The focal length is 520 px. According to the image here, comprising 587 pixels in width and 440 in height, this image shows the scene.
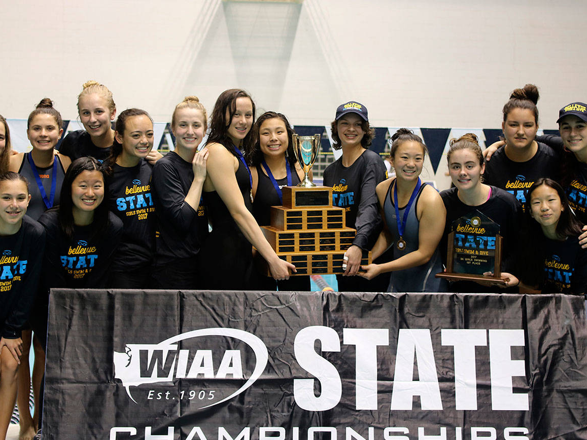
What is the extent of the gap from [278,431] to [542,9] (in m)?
8.97

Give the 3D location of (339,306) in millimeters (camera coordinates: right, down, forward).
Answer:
(220, 411, 2473)

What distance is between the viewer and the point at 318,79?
8673 mm

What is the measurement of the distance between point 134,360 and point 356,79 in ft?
23.8

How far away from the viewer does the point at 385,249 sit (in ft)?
10.3

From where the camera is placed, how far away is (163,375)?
2.38 metres

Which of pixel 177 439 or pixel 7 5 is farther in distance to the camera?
pixel 7 5

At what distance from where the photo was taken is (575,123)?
10.2 ft

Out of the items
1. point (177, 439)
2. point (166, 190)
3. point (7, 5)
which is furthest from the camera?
point (7, 5)

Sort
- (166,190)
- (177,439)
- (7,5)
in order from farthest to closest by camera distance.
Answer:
(7,5) → (166,190) → (177,439)

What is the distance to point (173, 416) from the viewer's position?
7.70ft

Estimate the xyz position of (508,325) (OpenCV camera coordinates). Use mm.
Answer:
(1021, 501, 2475)

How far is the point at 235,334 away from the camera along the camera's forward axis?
7.96 feet

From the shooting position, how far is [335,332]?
2.45 metres

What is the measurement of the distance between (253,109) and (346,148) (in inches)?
26.1

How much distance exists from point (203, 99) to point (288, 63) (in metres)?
1.54

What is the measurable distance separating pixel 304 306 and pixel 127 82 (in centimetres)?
697

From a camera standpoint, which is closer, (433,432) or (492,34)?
(433,432)

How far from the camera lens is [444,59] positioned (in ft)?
28.9

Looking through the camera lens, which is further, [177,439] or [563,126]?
[563,126]

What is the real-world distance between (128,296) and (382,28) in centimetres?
753

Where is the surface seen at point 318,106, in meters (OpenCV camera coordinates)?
(0.42, -1.90, 8.72)

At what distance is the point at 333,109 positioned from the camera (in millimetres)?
8752
